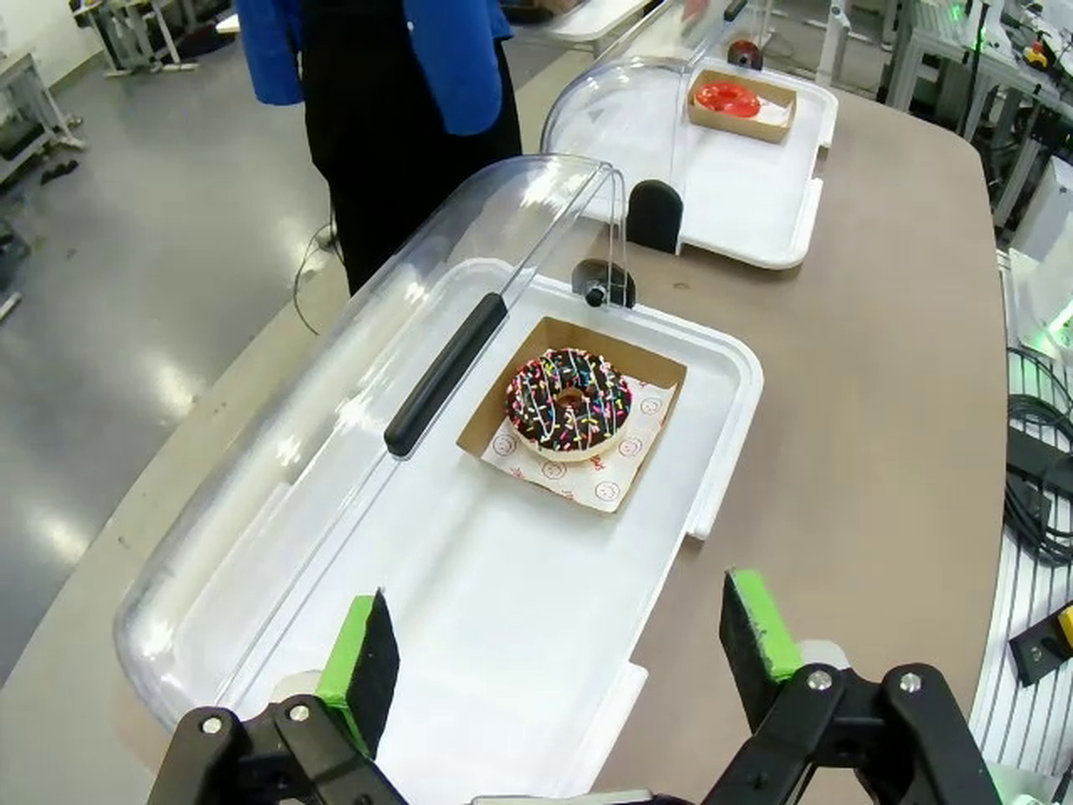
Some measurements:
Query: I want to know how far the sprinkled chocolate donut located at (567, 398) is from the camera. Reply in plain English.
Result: The depth of the sprinkled chocolate donut located at (567, 398) is 44.8 cm.
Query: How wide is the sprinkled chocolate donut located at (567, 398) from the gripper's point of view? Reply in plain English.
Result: The physical width of the sprinkled chocolate donut located at (567, 398) comes out to 9.0 cm.
